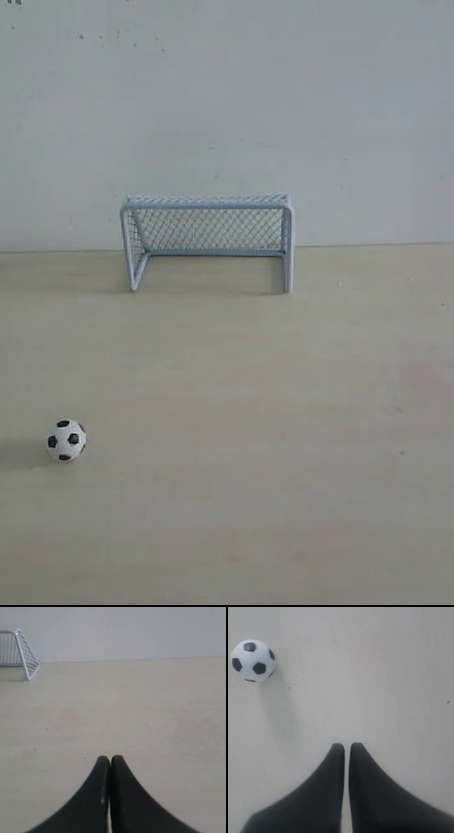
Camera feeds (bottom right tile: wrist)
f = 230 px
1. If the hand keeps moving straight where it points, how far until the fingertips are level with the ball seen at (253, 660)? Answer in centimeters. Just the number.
8.2
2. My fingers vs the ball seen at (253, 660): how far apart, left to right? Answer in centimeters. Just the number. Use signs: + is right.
-7.5
